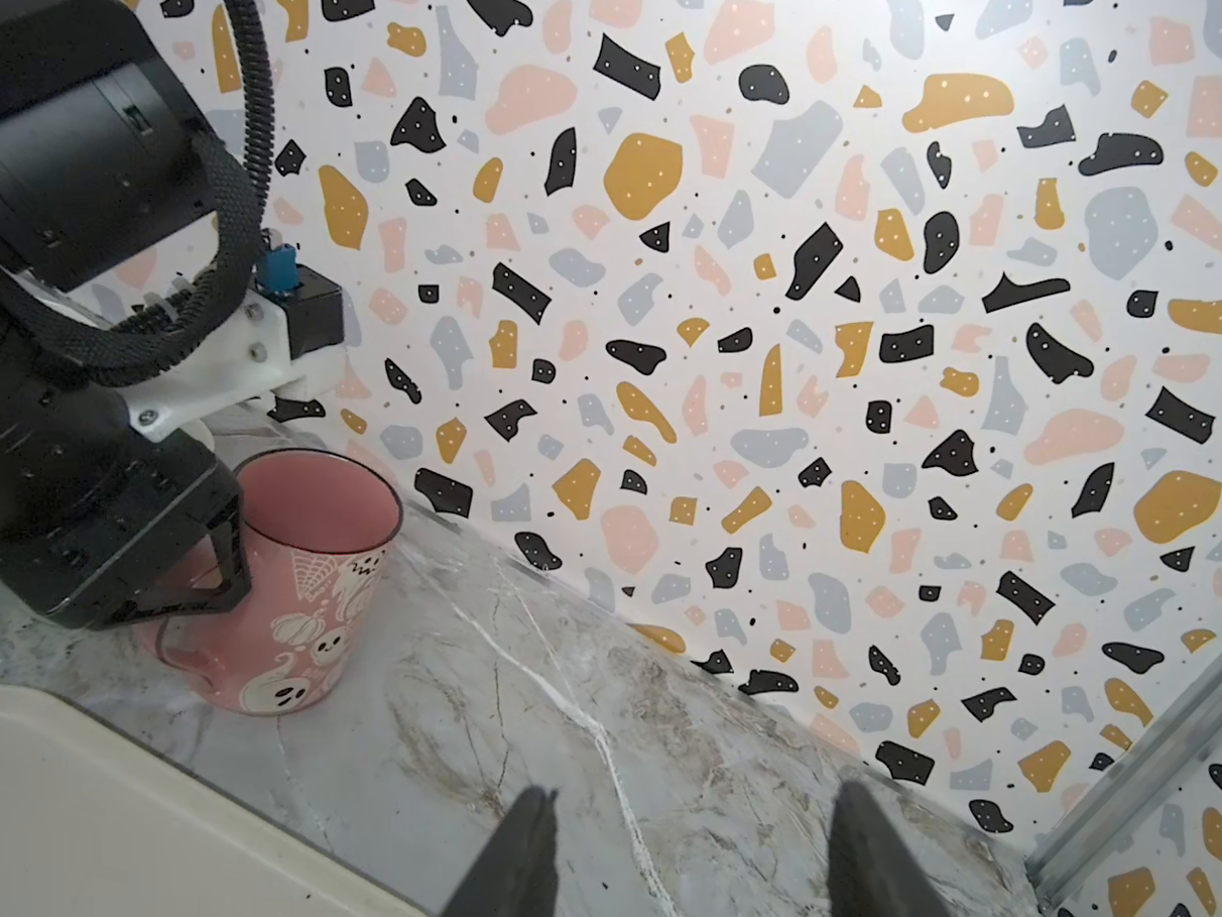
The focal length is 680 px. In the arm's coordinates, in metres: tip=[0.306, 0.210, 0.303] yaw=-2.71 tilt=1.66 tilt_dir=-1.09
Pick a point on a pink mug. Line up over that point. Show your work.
Pink mug: pixel (261, 657)
Where the gripper would land: below the image
Error right in the image ≈ -0.131 m
Error up in the image ≈ 0.228 m
Image right, in the arm's axes = (cos(yaw), sin(yaw)) = (cos(-2.71), sin(-2.71)) = (-0.908, -0.418)
Image up, in the arm's axes = (-sin(yaw), cos(yaw)) = (0.418, -0.908)
Move = error right × image right + error up × image up = -0.131 × (-0.908, -0.418) + 0.228 × (0.418, -0.908) = (0.214, -0.152) m
Goal = tip + move = (0.306, 0.210) + (0.214, -0.152) = (0.520, 0.058) m
Distance to move = √(0.214² + (-0.152)²) = 0.262 m
Lined up before moving (within 0.02 m)? 0.262 ≥ 0.02, so no
